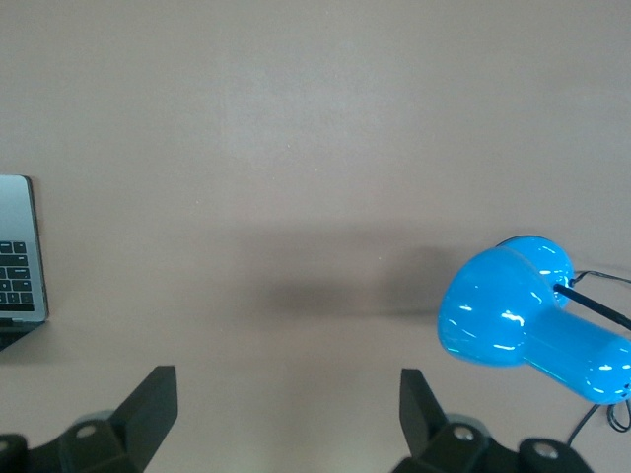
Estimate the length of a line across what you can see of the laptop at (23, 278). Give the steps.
Real size: about 22.3 cm
Edge pixels: (23, 176), (23, 335)
Size in pixels = 335 - 176 = 159 px
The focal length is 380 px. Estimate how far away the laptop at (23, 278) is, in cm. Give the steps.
Distance from the camera = focal length * real size / size in pixels = 380 * 22.3 / 159 = 53.3 cm
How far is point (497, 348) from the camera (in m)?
0.315
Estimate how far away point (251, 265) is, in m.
0.547
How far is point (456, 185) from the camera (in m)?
0.529
